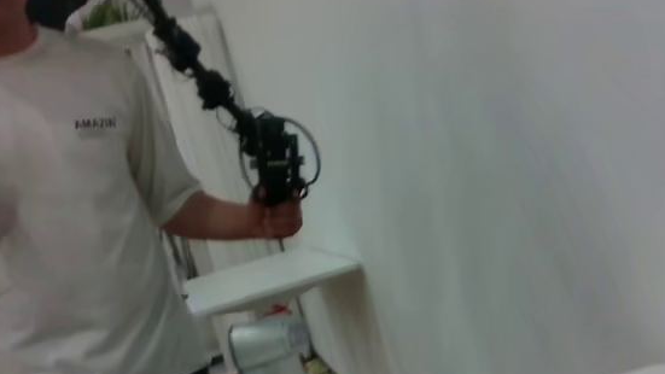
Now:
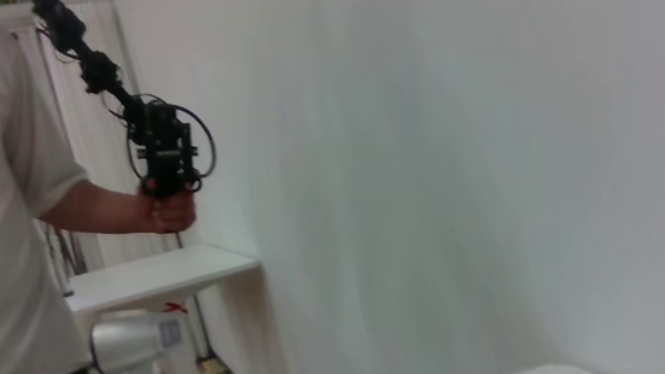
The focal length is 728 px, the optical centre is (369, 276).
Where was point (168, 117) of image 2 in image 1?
[277, 129]
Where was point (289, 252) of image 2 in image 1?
[388, 254]
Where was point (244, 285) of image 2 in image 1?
[345, 286]
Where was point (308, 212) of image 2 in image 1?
[407, 215]
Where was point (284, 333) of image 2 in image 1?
[384, 333]
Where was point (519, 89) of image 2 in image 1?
[621, 90]
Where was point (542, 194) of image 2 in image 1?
[647, 193]
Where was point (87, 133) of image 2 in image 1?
[195, 144]
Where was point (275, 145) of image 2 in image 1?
[374, 151]
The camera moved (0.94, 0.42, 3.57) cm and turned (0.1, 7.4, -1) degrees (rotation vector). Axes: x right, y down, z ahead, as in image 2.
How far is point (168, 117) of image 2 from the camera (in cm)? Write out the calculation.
In image 1: (277, 129)
Lens distortion: small
With the camera's turn undone = (277, 129) rotated by (-0.1, -7.4, 1) degrees = (182, 124)
Parallax in x = 182 - 168 = 14 px
Pixels from centre = 182 - 369 = -187 px
Depth = (focal length · move right - pixels from centre · move ahead) / parallax = (728 · 0.94 - (-187) · 3.57) / 14 = (684.32 - (-667.59)) / 14 = 1351.91 / 14 = 96.6 cm
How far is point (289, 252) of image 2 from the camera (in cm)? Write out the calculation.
In image 1: (388, 254)
Lens distortion: small
With the camera's turn undone = (388, 254) rotated by (-0.1, -7.4, 1) degrees = (294, 255)
Parallax in x = 294 - 289 = 5 px, too small to triangulate
Estimated depth ≈ 178.3 cm
